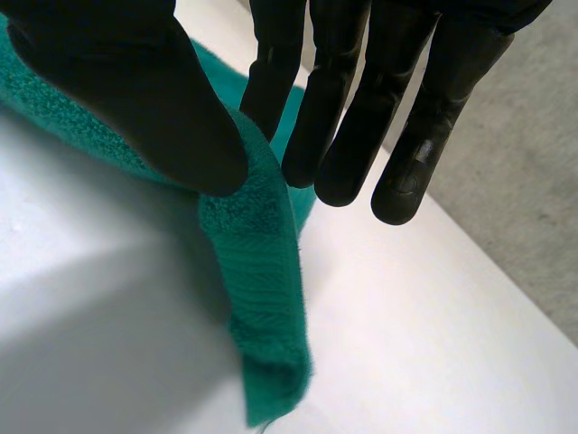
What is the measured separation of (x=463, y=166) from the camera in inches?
24.45

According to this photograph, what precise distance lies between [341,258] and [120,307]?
194mm

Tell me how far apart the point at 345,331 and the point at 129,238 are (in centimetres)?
16.6

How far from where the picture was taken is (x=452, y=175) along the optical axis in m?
0.633

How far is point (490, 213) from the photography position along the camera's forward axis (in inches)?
24.19

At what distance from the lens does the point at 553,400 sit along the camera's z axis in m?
0.402

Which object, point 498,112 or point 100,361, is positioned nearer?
point 100,361

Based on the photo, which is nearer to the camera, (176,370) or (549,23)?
(176,370)

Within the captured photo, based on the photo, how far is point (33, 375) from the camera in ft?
0.470

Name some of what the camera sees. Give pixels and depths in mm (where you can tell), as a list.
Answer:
- towel (262, 281)
- table (414, 316): 339 mm

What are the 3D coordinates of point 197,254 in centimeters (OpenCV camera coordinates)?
(-5.5, 2.5, 22.3)

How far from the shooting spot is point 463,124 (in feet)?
1.989

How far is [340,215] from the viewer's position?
1.205 feet

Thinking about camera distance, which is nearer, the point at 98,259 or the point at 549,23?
the point at 98,259

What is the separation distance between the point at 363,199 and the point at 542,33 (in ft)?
1.294

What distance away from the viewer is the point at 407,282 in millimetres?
369

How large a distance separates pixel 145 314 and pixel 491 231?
617 millimetres

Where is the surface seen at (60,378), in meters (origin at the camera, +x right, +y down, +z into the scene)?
(-0.094, 0.069, 0.148)
